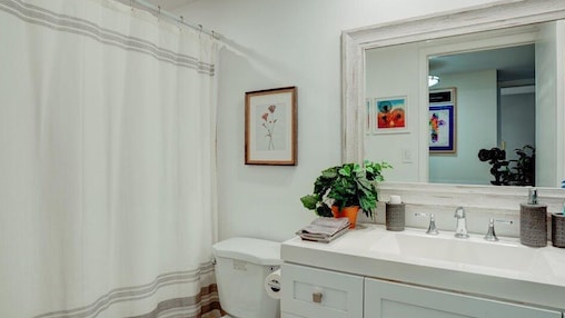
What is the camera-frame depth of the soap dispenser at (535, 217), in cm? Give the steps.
Edges: (533, 187), (533, 247)
Physical size parallel to the image plane ≈ 22.0 cm
Size in pixels = 247 − 187 = 60 px
Focal length ≈ 320 px
Depth = focal length × physical size / size in pixels = 320 × 22.0 / 60 = 117.3 cm
